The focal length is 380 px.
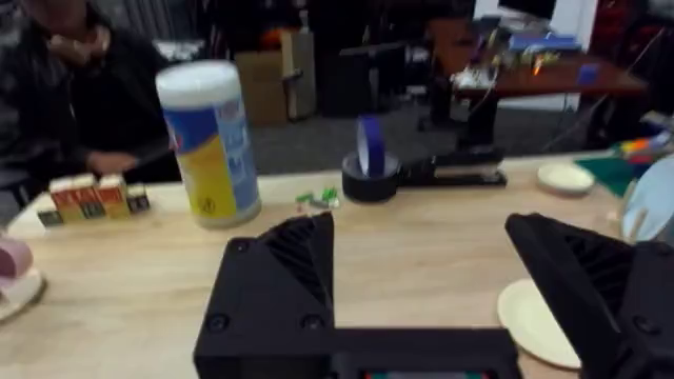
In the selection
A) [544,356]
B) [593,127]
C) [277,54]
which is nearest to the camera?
[544,356]

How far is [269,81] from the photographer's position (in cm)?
309.4

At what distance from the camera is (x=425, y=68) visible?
11.527 ft

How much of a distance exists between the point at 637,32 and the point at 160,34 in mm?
3627

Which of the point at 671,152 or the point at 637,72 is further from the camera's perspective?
the point at 637,72

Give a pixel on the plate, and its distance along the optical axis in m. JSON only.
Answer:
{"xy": [532, 322], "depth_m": 0.418}

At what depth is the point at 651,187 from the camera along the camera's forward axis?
49.6 cm

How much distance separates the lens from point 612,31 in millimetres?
3088

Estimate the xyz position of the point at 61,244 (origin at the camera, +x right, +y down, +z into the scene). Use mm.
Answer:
(-409, 77, 575)

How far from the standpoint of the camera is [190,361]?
15.76 inches

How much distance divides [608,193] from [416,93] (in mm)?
3090

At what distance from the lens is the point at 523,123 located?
2.965 metres

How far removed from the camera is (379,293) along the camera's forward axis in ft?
1.527

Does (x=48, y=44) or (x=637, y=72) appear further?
(x=637, y=72)

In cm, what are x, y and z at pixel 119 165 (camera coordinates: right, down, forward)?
(-67.0, -8.6, 119.8)

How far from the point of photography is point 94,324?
44.6 cm

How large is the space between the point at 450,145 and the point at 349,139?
2.447 feet

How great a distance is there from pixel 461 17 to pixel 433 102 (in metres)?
0.848
